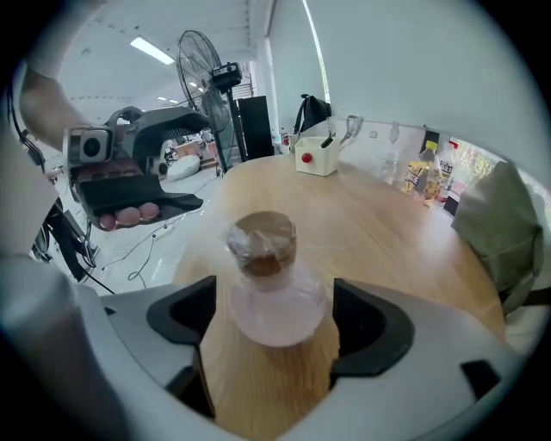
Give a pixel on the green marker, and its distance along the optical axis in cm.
I can't spot any green marker.
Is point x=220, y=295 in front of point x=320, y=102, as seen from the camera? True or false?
true
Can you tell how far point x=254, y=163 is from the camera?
~64.8 centimeters
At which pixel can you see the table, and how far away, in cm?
x=387, y=232, 17.0 centimeters
